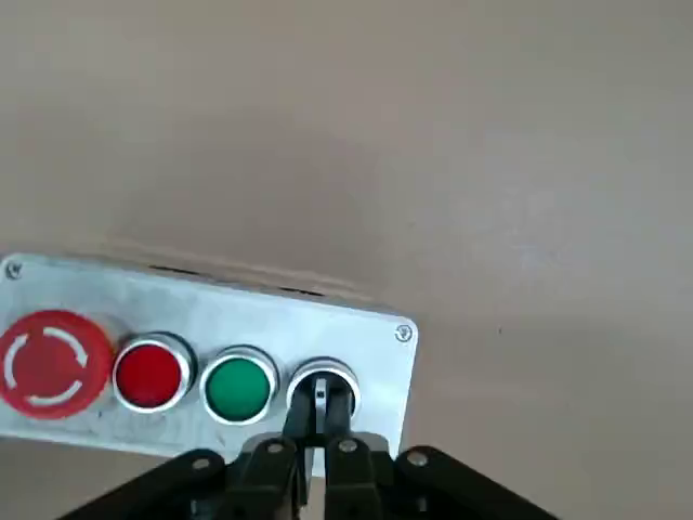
<question>Tell me how to nudge the arm so it's aiming right at the green button @ <236, 389>. Write numbers in words.</question>
<answer>Left thirty-three millimetres; up seven millimetres.</answer>
<question>how much left or right till im lined up with the large red button @ <56, 354>
Write numbers in words.</question>
<answer>Left ninety-three millimetres.</answer>
